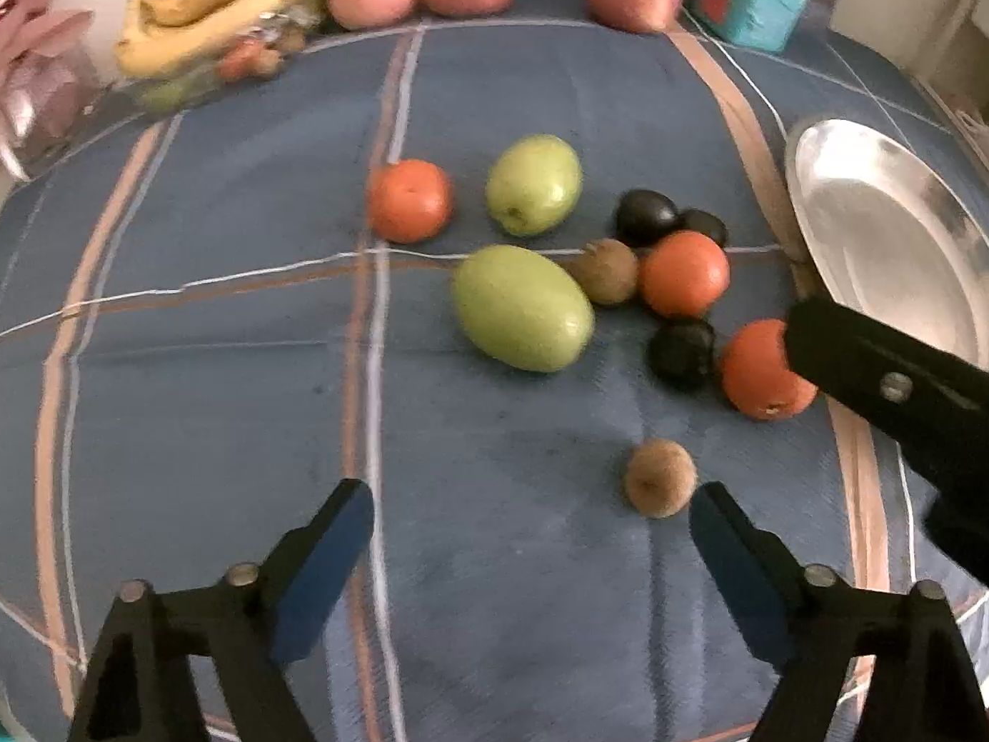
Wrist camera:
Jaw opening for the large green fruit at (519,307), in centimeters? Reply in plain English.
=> For the large green fruit at (519,307), the width is 5.0 cm.
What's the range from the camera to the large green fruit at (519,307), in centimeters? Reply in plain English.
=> Relative to the camera, the large green fruit at (519,307) sits at a depth of 14.2 cm.
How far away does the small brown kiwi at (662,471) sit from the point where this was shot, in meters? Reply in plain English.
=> In camera coordinates, the small brown kiwi at (662,471) has a depth of 0.137 m.
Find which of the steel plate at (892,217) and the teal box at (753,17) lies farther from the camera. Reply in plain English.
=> Ranking the steel plate at (892,217) and the teal box at (753,17) by depth, the farther comes out as the teal box.
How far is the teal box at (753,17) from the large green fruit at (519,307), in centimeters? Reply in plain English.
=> Taking depth into account, the teal box at (753,17) and the large green fruit at (519,307) are 35.2 cm apart.
